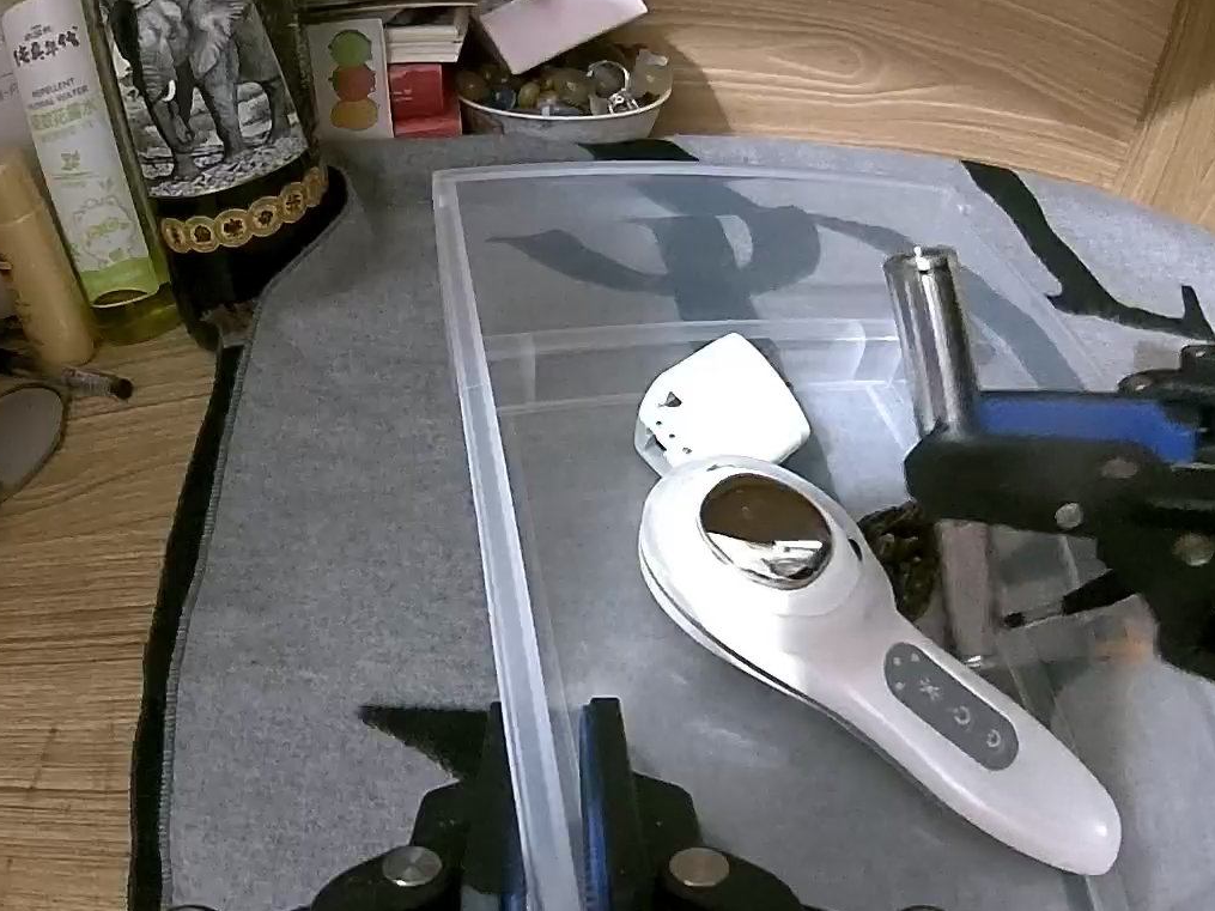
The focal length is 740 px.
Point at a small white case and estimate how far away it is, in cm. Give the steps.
Location: (724, 399)
Edge pixels: (647, 464), (783, 379)
Apparent size = √((783 − 647)² + (464 − 379)²) = 160 px
Actual size ≈ 4.4 cm
Depth = focal length × actual size ÷ apparent size = 740 × 4.4 ÷ 160 = 20.4 cm
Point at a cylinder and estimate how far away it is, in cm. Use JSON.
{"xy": [922, 325], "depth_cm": 12.9}
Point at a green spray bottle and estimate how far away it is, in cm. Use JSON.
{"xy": [66, 102], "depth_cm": 18.2}
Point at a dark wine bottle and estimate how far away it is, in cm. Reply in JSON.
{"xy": [201, 29], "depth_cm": 15.7}
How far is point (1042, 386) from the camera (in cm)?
17.0
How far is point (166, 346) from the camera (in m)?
0.27
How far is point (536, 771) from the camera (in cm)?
9.1
